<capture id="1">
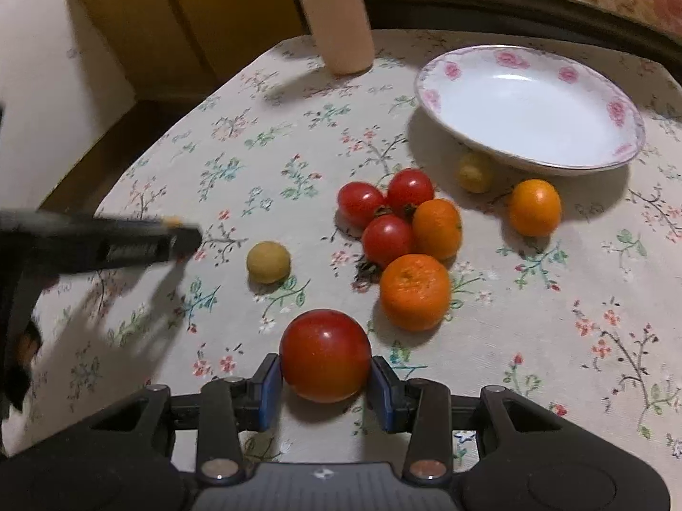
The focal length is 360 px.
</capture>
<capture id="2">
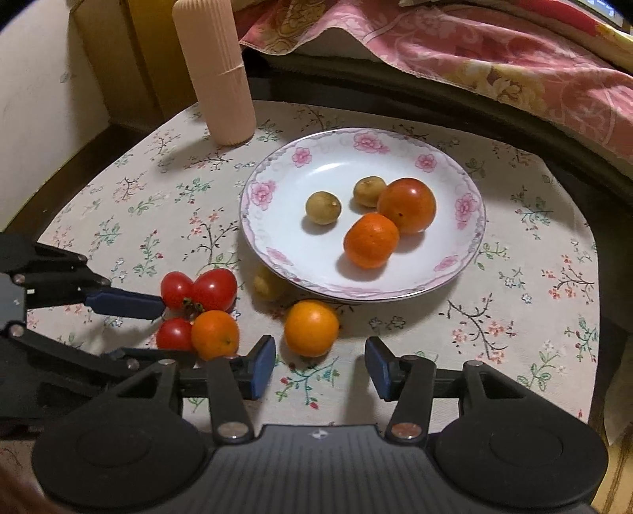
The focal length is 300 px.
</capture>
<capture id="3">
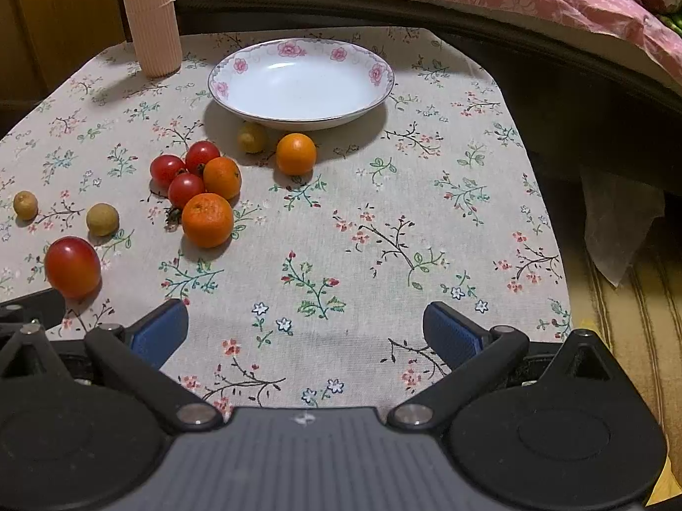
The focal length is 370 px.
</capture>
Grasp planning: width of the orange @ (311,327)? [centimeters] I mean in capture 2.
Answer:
3 cm
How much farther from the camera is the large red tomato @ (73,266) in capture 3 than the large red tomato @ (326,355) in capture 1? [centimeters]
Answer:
8 cm
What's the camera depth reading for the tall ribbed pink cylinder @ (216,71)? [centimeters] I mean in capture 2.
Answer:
23 cm
